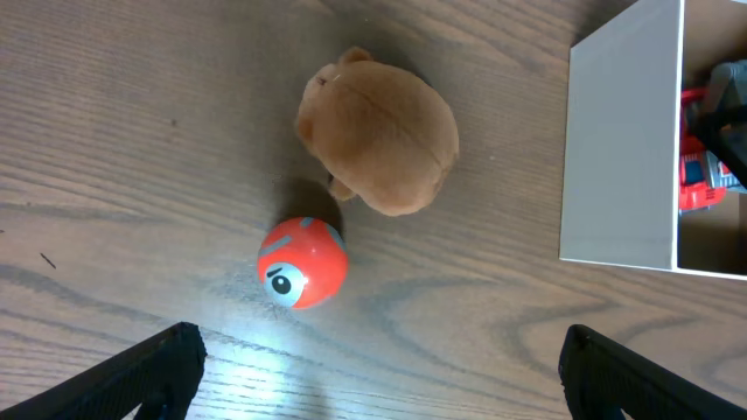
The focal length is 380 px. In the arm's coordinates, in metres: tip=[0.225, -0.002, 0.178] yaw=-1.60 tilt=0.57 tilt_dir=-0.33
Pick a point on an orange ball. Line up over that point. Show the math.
Orange ball: at (301, 261)
Spot straight below the gripper: (331, 283)
Offset right in the image ≈ -0.018 m
Offset up in the image ≈ 0.013 m
Image right, in the arm's axes = (cos(yaw), sin(yaw)) = (cos(-1.60), sin(-1.60)) = (-0.029, -1.000)
Image up, in the arm's axes = (-sin(yaw), cos(yaw)) = (1.000, -0.029)
Move = offset right × image right + offset up × image up = -0.018 × (-0.029, -1.000) + 0.013 × (1.000, -0.029) = (0.014, 0.018) m
Goal = tip + move = (0.225, -0.002) + (0.014, 0.018) = (0.239, 0.016) m
Length of the move = √(0.014² + 0.018²) = 0.023 m
Lined up before moving (within 0.02 m)? 0.023 ≥ 0.02, so no
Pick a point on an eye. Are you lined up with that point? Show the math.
Eye: at (284, 275)
Spot straight below the gripper: (331, 283)
Offset right in the image ≈ -0.028 m
Offset up in the image ≈ 0.005 m
Image right, in the arm's axes = (cos(yaw), sin(yaw)) = (cos(-1.60), sin(-1.60)) = (-0.029, -1.000)
Image up, in the arm's axes = (-sin(yaw), cos(yaw)) = (1.000, -0.029)
Move = offset right × image right + offset up × image up = -0.028 × (-0.029, -1.000) + 0.005 × (1.000, -0.029) = (0.006, 0.028) m
Goal = tip + move = (0.225, -0.002) + (0.006, 0.028) = (0.231, 0.026) m
Length of the move = √(0.006² + 0.028²) = 0.029 m
Lined up (within 0.02 m)? 0.029 ≥ 0.02, so no
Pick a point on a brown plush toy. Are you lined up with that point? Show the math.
Brown plush toy: at (377, 124)
Spot straight below the gripper: (331, 283)
Offset right in the image ≈ 0.022 m
Offset up in the image ≈ 0.093 m
Image right, in the arm's axes = (cos(yaw), sin(yaw)) = (cos(-1.60), sin(-1.60)) = (-0.029, -1.000)
Image up, in the arm's axes = (-sin(yaw), cos(yaw)) = (1.000, -0.029)
Move = offset right × image right + offset up × image up = 0.022 × (-0.029, -1.000) + 0.093 × (1.000, -0.029) = (0.092, -0.025) m
Goal = tip + move = (0.225, -0.002) + (0.092, -0.025) = (0.317, -0.027) m
Length of the move = √(0.092² + (-0.025)²) = 0.095 m
Lined up (within 0.02 m)? 0.095 ≥ 0.02, so no
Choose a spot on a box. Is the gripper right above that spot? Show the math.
Box: at (651, 53)
Spot straight below the gripper: (331, 283)
Offset right in the image ≈ 0.198 m
Offset up in the image ≈ 0.149 m
Image right, in the arm's axes = (cos(yaw), sin(yaw)) = (cos(-1.60), sin(-1.60)) = (-0.029, -1.000)
Image up, in the arm's axes = (-sin(yaw), cos(yaw)) = (1.000, -0.029)
Move = offset right × image right + offset up × image up = 0.198 × (-0.029, -1.000) + 0.149 × (1.000, -0.029) = (0.143, -0.202) m
Goal = tip + move = (0.225, -0.002) + (0.143, -0.202) = (0.368, -0.204) m
Length of the move = √(0.143² + (-0.202)²) = 0.247 m
Lined up (within 0.02 m)? 0.247 ≥ 0.02, so no
